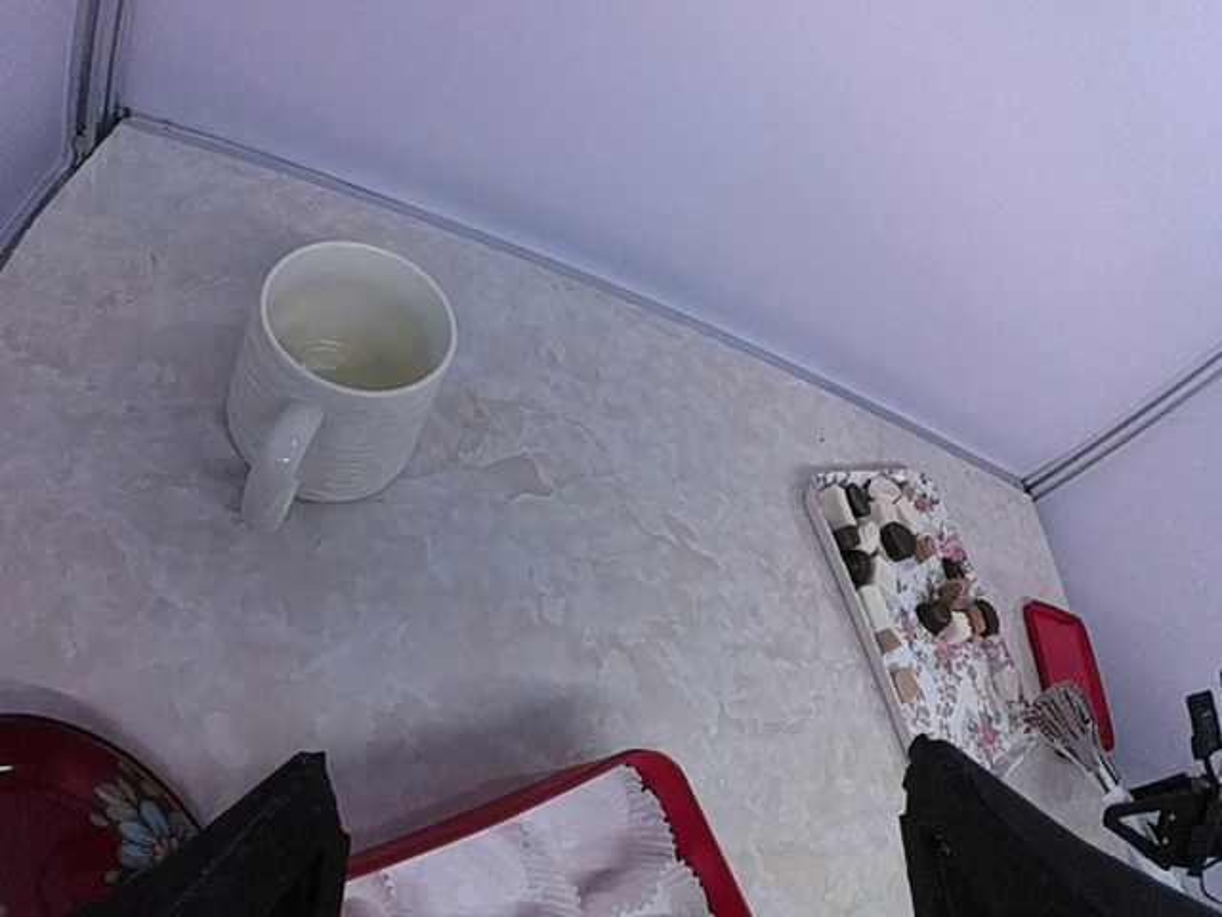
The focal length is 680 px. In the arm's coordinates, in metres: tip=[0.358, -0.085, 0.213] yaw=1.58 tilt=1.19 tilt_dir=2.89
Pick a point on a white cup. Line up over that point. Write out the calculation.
White cup: pixel (350, 339)
Spot straight below the gripper: (382, 844)
Error right in the image ≈ -0.054 m
Error up in the image ≈ 0.230 m
Image right, in the arm's axes = (cos(yaw), sin(yaw)) = (cos(1.58), sin(1.58)) = (-0.009, 1.000)
Image up, in the arm's axes = (-sin(yaw), cos(yaw)) = (-1.000, -0.009)
Move = error right * image right + error up * image up = -0.054 * (-0.009, 1.000) + 0.230 * (-1.000, -0.009) = (-0.230, -0.056) m
New position = tip + move = (0.358, -0.085) + (-0.230, -0.056) = (0.128, -0.141) m
Length of the move = sqrt((-0.230)^2 + (-0.056)^2) = 0.237 m
Lined up before moving (within 0.02 m)? 0.237 >= 0.02, so no
